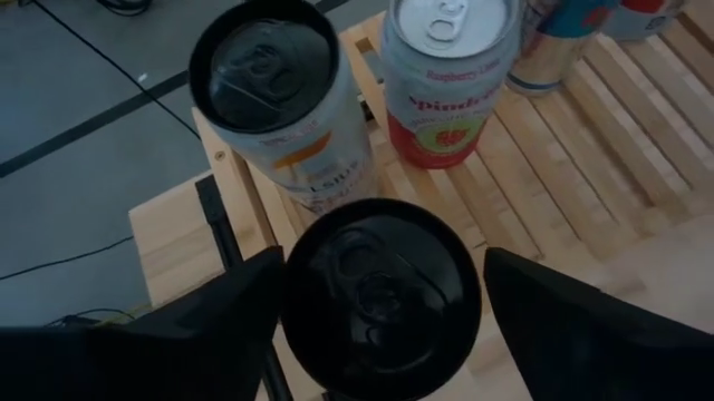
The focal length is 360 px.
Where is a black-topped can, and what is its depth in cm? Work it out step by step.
Location: (271, 82)
Opposite edges: (216, 131), (352, 83)
Span in pixels = sqrt((352 - 216)^2 + (131 - 83)^2) = 144 px
Actual span ≈ 4.9 cm
Distance = focal length * actual span / span in pixels = 360 * 4.9 / 144 = 12.3 cm
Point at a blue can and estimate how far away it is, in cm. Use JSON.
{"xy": [561, 21], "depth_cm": 19.1}
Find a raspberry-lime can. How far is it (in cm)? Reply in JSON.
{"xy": [450, 38], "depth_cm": 15.1}
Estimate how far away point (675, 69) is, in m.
0.251
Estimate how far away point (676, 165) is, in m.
0.235
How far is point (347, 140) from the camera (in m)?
0.142
